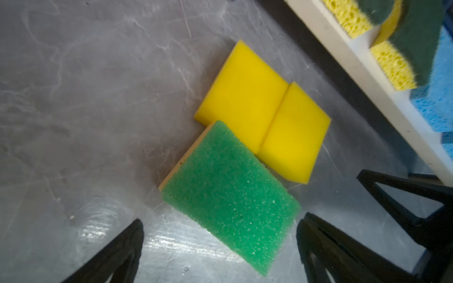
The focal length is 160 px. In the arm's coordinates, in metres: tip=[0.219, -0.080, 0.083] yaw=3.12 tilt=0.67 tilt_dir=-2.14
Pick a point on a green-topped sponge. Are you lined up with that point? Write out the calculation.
Green-topped sponge: at (219, 186)
Going straight down, the gripper lands at: (205, 214)
Offset right in the image ≈ 0.012 m
Offset up in the image ≈ 0.019 m
Image right, in the arm's axes = (cos(yaw), sin(yaw)) = (cos(3.12), sin(3.12)) = (-1.000, 0.022)
Image up, in the arm's axes = (-sin(yaw), cos(yaw)) = (-0.022, -1.000)
Move = offset right × image right + offset up × image up = 0.012 × (-1.000, 0.022) + 0.019 × (-0.022, -1.000) = (-0.012, -0.019) m
Goal = tip + move = (0.219, -0.080) + (-0.012, -0.019) = (0.207, -0.099) m
Distance to move = √((-0.012)² + (-0.019)²) = 0.022 m
Lined up (within 0.02 m)? 0.022 ≥ 0.02, so no
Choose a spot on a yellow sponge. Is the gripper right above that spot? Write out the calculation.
Yellow sponge: at (291, 144)
Going straight down, the gripper lands at: (205, 214)
Offset right in the image ≈ 0.100 m
Offset up in the image ≈ 0.052 m
Image right, in the arm's axes = (cos(yaw), sin(yaw)) = (cos(3.12), sin(3.12)) = (-1.000, 0.022)
Image up, in the arm's axes = (-sin(yaw), cos(yaw)) = (-0.022, -1.000)
Move = offset right × image right + offset up × image up = 0.100 × (-1.000, 0.022) + 0.052 × (-0.022, -1.000) = (-0.101, -0.050) m
Goal = tip + move = (0.219, -0.080) + (-0.101, -0.050) = (0.118, -0.130) m
Distance to move = √((-0.101)² + (-0.050)²) = 0.113 m
Lined up (within 0.02 m)? 0.113 ≥ 0.02, so no
